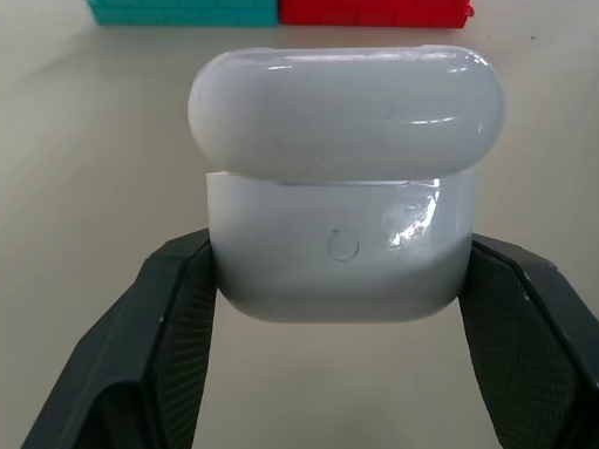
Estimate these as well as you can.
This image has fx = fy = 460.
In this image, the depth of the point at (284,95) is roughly 7 cm.
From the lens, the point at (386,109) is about 7 cm away.
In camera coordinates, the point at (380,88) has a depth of 8 cm.
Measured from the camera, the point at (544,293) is 7 cm away.
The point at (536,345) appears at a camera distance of 7 cm.
